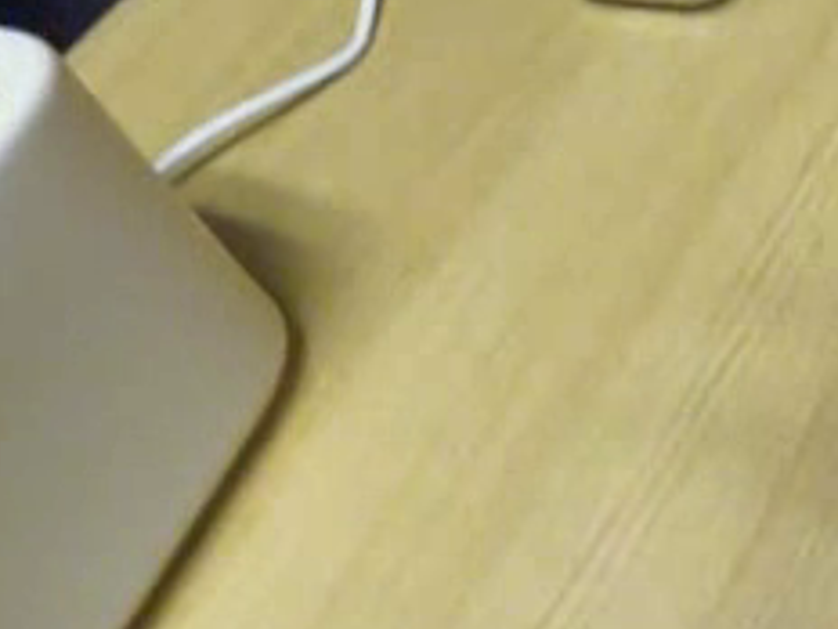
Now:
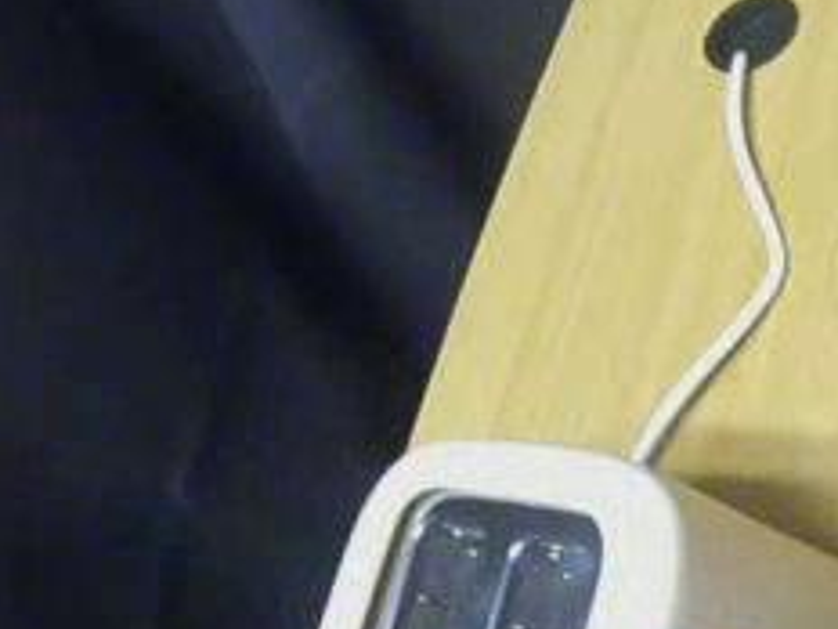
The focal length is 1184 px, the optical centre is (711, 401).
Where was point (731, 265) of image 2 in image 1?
[320, 39]
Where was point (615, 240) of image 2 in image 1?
[236, 19]
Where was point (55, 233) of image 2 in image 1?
out of view
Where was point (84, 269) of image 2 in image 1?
out of view
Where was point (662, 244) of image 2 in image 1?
[271, 27]
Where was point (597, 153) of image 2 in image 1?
out of view
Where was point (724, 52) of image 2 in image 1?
out of view
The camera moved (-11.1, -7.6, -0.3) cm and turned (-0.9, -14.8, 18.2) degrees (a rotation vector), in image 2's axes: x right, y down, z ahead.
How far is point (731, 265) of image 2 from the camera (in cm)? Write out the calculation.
Same point in image 1: (320, 39)
Lens distortion: too large to triangulate
Depth by eye ≈ 55.7 cm
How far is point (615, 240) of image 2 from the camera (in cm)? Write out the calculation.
Same point in image 1: (236, 19)
Lens distortion: too large to triangulate
Depth by eye ≈ 60.7 cm
